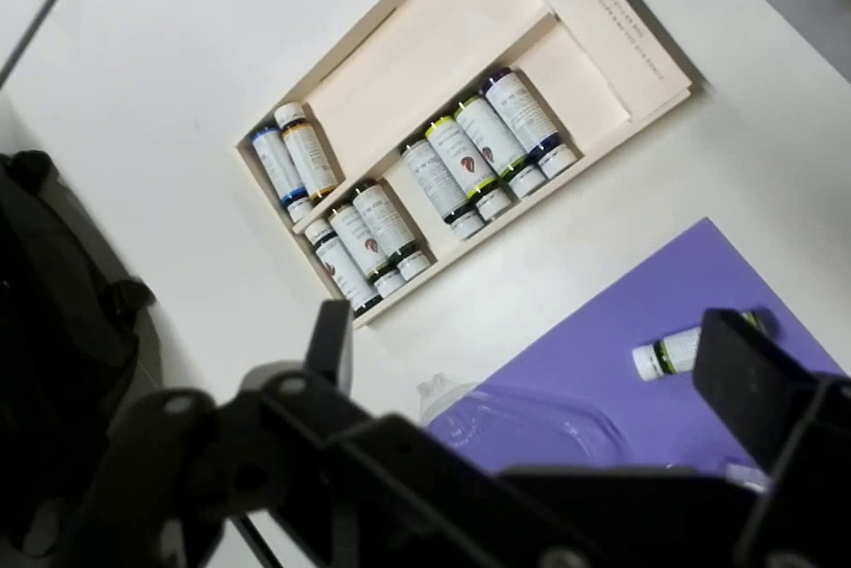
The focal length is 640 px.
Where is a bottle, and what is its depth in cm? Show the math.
Pixel: (503, 90)
Edges: (492, 75), (564, 169)
Span in the image = sqrt((564 - 492)^2 + (169 - 75)^2) = 118 px
Actual span: about 8.0 cm
Depth = focal length * actual span / span in the image = 640 * 8.0 / 118 = 43.4 cm
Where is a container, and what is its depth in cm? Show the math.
Pixel: (378, 213)
Edges: (359, 184), (418, 273)
Span in the image = sqrt((418 - 359)^2 + (273 - 184)^2) = 107 px
Actual span: about 8.1 cm
Depth = focal length * actual span / span in the image = 640 * 8.1 / 107 = 48.4 cm
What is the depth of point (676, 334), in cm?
41.8
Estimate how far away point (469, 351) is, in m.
0.489
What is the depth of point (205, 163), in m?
0.562
